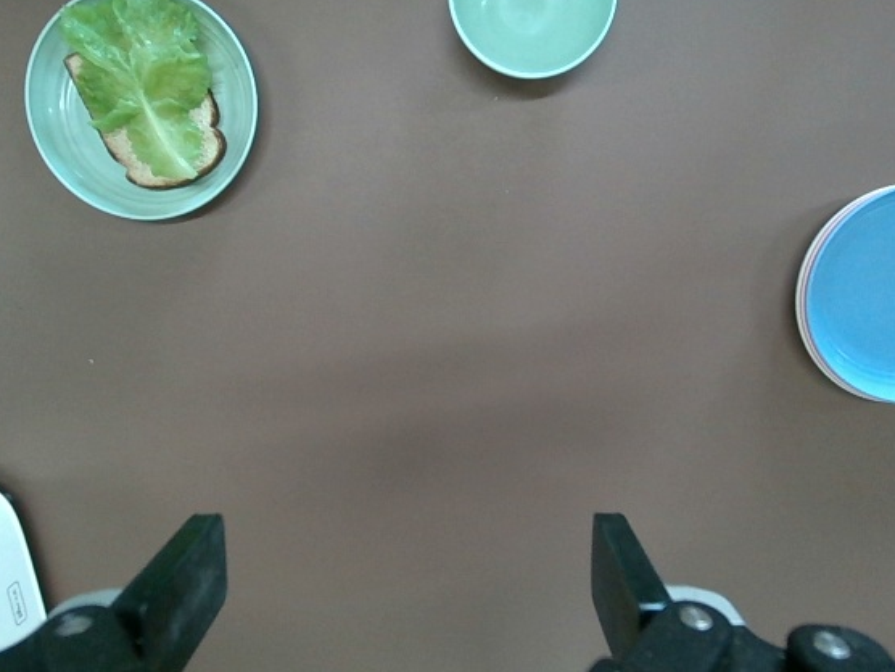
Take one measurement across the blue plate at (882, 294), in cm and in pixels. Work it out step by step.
True size ≈ 18.3 cm
Edge pixels: (882, 194), (882, 398)
Size in the image = 398 − 194 = 204 px
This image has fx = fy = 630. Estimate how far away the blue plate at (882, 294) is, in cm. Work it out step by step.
Distance = focal length × true size / size in the image = 630 × 18.3 / 204 = 56.5 cm
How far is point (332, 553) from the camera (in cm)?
60.3
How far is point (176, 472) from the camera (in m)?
0.596
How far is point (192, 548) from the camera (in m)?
0.132
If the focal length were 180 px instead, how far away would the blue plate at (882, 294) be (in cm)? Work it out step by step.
Distance = focal length × true size / size in the image = 180 × 18.3 / 204 = 16.1 cm
